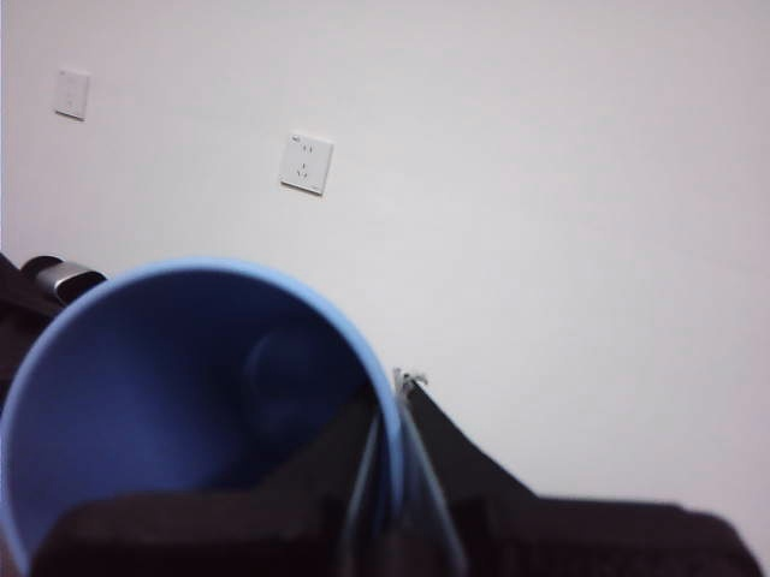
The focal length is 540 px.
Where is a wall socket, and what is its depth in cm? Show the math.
Position in the image: (306, 162)
Opposite edges: (299, 189), (312, 137)
Apparent size = sqrt((312 - 299)^2 + (189 - 137)^2) = 54 px
Physical size ≈ 8.9 cm
Depth = focal length * physical size / apparent size = 540 * 8.9 / 54 = 89.0 cm
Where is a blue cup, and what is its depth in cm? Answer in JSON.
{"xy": [181, 396], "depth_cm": 17.3}
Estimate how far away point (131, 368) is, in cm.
15.0
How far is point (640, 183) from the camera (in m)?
0.816
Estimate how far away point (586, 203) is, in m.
0.836
